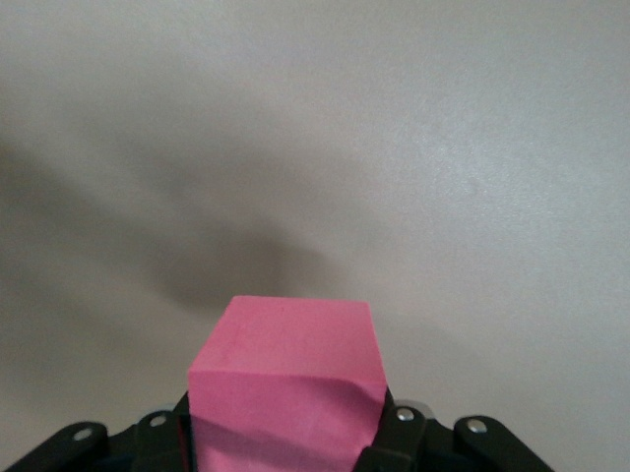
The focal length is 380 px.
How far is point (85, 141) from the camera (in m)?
0.253
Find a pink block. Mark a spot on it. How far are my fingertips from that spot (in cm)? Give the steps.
Where the fingertips would meet: at (292, 376), depth ≈ 16.4 cm
Pink block: at (287, 383), depth ≈ 10.7 cm
Ahead = object depth − fingertip depth = 10.7 − 16.4 = -5.7 cm
Right of the fingertips ≈ 0.2 cm
Down from the fingertips ≈ -1.8 cm
Total distance = √(ahead² + right² + down²) = √((-5.7)² + 0.2² + (-1.8)²) = 6.0 cm
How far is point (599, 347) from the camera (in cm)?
25.3
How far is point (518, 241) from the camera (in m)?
0.243
